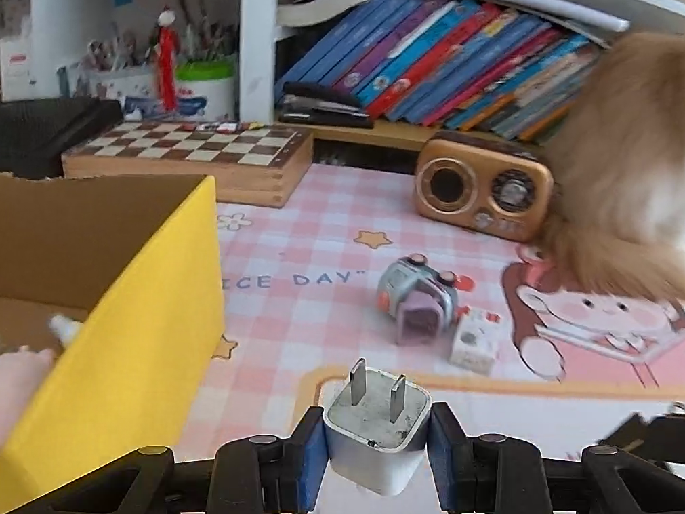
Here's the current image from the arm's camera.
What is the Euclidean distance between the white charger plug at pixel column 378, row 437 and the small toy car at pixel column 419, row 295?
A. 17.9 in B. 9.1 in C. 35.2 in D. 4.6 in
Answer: B
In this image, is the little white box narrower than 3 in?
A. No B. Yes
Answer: B
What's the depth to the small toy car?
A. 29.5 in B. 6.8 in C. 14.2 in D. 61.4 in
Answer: C
